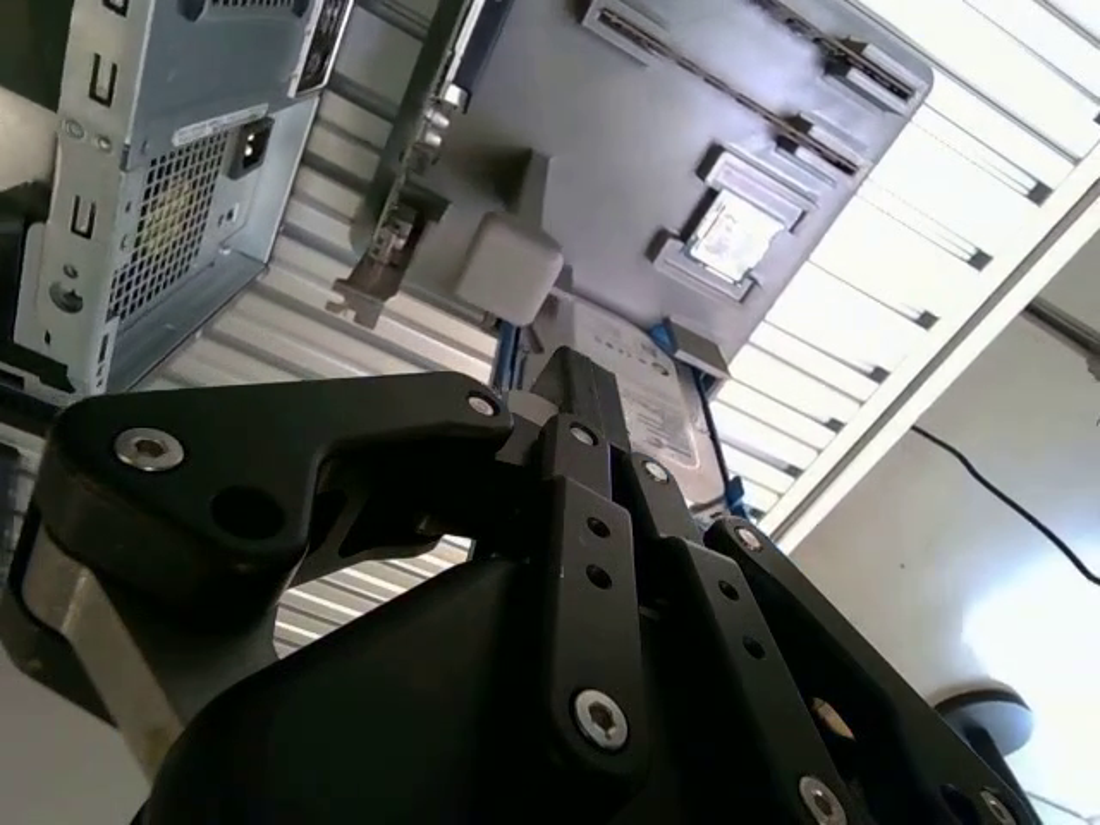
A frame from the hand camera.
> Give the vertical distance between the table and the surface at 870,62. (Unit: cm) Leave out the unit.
2.4
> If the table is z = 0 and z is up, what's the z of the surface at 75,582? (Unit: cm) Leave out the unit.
29.3
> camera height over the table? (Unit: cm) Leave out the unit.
34.3
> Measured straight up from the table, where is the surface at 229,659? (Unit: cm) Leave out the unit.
29.9
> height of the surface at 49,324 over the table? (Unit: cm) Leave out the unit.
15.8
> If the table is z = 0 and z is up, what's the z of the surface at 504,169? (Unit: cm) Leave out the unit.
0.0
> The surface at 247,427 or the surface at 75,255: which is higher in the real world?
surface at 247,427
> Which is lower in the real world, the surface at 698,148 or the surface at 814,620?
surface at 698,148
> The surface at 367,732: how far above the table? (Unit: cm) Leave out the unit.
30.8
